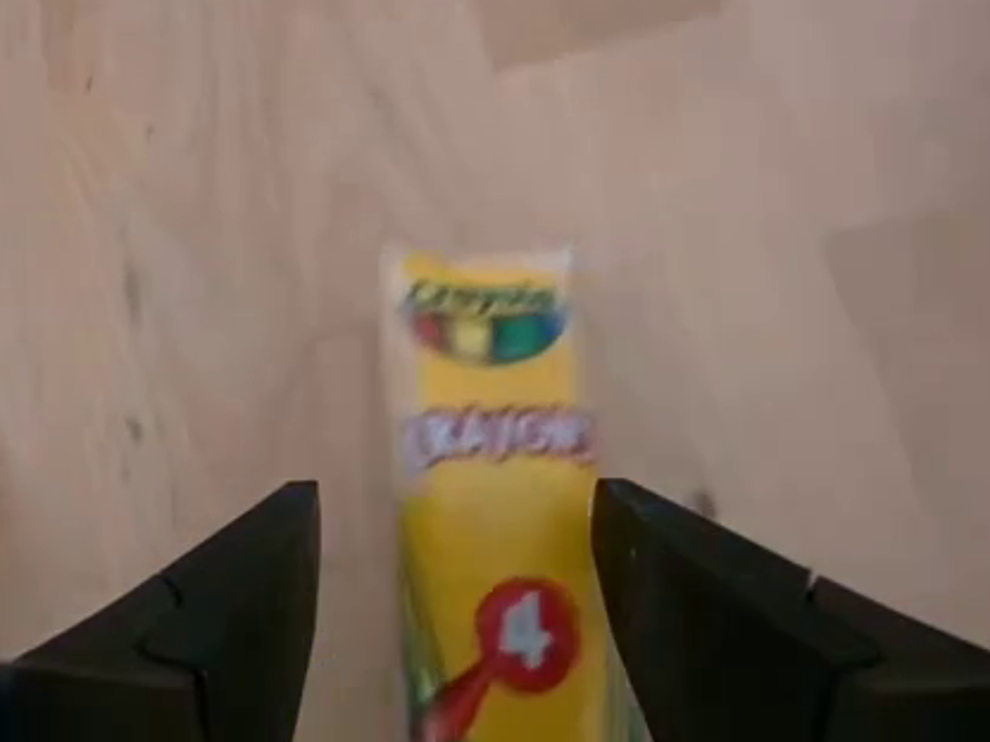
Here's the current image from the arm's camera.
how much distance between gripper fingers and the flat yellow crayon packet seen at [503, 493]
about 0.8 cm
